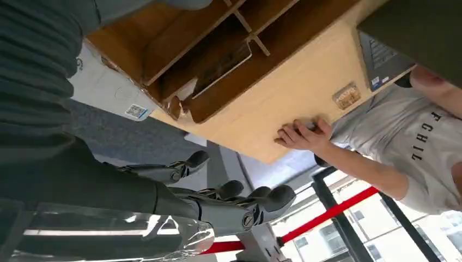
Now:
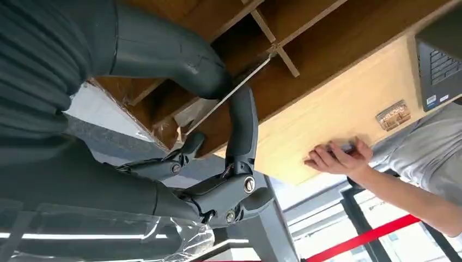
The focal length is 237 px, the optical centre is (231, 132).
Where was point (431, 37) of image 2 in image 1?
[368, 29]
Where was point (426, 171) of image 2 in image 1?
[379, 146]
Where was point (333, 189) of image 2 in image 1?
[305, 173]
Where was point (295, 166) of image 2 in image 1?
[266, 144]
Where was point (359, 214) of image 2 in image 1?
[327, 194]
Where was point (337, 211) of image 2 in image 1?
[310, 194]
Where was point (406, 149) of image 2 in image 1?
[362, 128]
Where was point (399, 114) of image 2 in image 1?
[351, 94]
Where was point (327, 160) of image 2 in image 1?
[293, 137]
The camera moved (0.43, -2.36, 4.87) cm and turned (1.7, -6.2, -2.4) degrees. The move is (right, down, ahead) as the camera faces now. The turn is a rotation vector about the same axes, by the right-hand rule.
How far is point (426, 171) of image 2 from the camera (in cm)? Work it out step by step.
In image 1: (379, 146)
Lens distortion: small
Without the rotation = (379, 146) rotated by (-1.7, 6.2, 2.4) degrees = (417, 162)
Disparity in x = 417 − 426 = -9 px, too small to triangulate
Depth ≈ 77.8 cm
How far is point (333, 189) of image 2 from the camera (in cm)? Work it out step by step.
In image 1: (305, 173)
Lens distortion: small
Without the rotation = (305, 173) rotated by (-1.7, 6.2, 2.4) degrees = (333, 186)
Disparity in y = 186 − 189 = -3 px, too small to triangulate
Depth ≈ 313.6 cm
